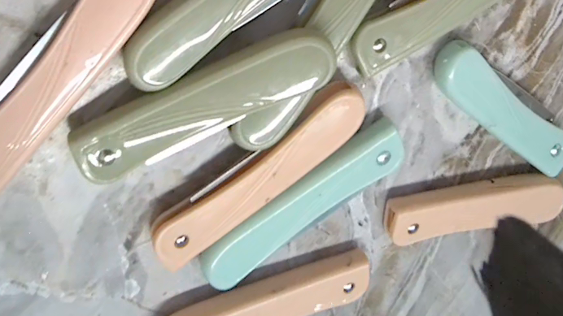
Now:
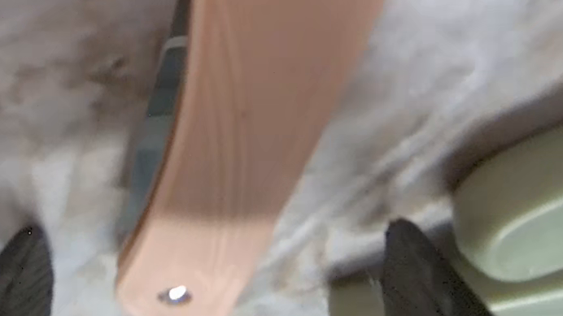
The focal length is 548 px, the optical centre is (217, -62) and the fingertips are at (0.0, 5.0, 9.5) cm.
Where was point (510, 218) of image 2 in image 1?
[138, 47]
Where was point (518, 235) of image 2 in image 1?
[144, 56]
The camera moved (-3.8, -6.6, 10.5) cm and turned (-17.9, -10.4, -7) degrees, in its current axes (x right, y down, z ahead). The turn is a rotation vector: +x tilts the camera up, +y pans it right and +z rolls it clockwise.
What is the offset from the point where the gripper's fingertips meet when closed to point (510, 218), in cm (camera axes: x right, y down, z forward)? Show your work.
In image 1: (138, 47)
Lens distortion: small
With the camera's turn undone = (138, 47) rotated by (17.9, 10.4, 7) degrees = (237, -130)
Parallax in y = -130 - 218 = -348 px
Pixels from centre = -130 - (-62) = -68 px
Depth = (focal length · move down - pixels from centre · move ahead) / parallax = (548 · (-6.6) - (-68) · 10.5) / (-348) = (-3616.8 - (-714)) / (-348) = -2902.8 / (-348) = 8.3 cm
Right of the camera ≈ 4.5 cm
Down from the camera ≈ 4.0 cm
From the fingertips = (right, down, depth) - fingertips = (4.5, 4.0, 8.3) - (0.0, 5.0, 9.5) = (4.5, -1.0, -1.2) cm
Between the fingers? maybe
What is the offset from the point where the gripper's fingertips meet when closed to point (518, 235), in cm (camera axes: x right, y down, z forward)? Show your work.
In image 1: (144, 56)
Lens distortion: small
With the camera's turn undone = (144, 56) rotated by (17.9, 10.4, 7) degrees = (242, -121)
Parallax in y = -121 - 235 = -356 px
Pixels from centre = -121 - (-62) = -59 px
Depth = (focal length · move down - pixels from centre · move ahead) / parallax = (548 · (-6.6) - (-59) · 10.5) / (-356) = (-3616.8 - (-619.5)) / (-356) = -2997.3 / (-356) = 8.4 cm
Right of the camera ≈ 4.6 cm
Down from the camera ≈ 4.3 cm
From the fingertips = (right, down, depth) - fingertips = (4.6, 4.3, 8.4) - (0.0, 5.0, 9.5) = (4.6, -0.7, -1.1) cm
Between the fingers? maybe
